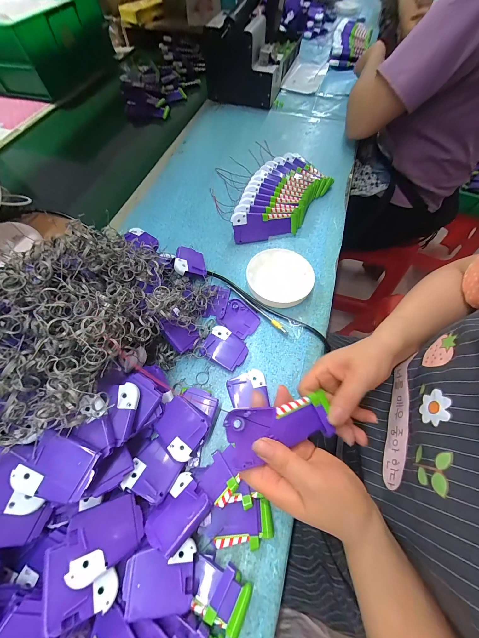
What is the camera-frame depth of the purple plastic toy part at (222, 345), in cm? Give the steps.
Opposite edges: (207, 336), (244, 360)
True size across the line of sight ≈ 6.4 cm
Apparent size = √((244 − 207)² + (360 − 336)²) = 44 px
Focal length ≈ 250 px
Depth = focal length × true size / apparent size = 250 × 6.4 / 44 = 36.4 cm
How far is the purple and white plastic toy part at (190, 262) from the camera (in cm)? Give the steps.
Opposite edges: (173, 263), (205, 263)
True size across the line of sight ≈ 5.4 cm
Apparent size = 205 − 173 = 32 px
Depth = focal length × true size / apparent size = 250 × 5.4 / 32 = 42.2 cm
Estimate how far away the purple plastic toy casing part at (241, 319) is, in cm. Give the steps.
Opposite edges: (226, 305), (257, 327)
True size across the line of sight ≈ 5.9 cm
Apparent size = √((257 − 226)² + (327 − 305)²) = 38 px
Depth = focal length × true size / apparent size = 250 × 5.9 / 38 = 38.8 cm
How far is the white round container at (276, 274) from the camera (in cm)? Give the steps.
Opposite edges: (245, 277), (315, 277)
True size across the line of sight ≈ 11.5 cm
Apparent size = 315 − 245 = 70 px
Depth = focal length × true size / apparent size = 250 × 11.5 / 70 = 41.1 cm
